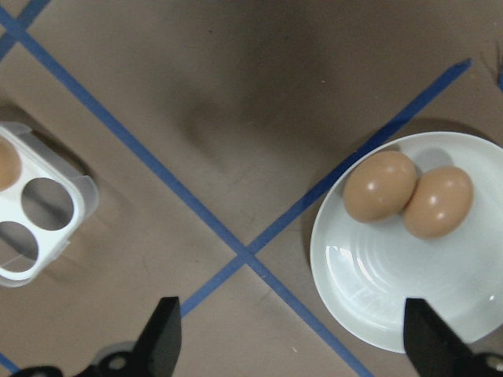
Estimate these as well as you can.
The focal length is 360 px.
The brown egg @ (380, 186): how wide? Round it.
2 inches.
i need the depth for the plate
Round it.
12 inches.
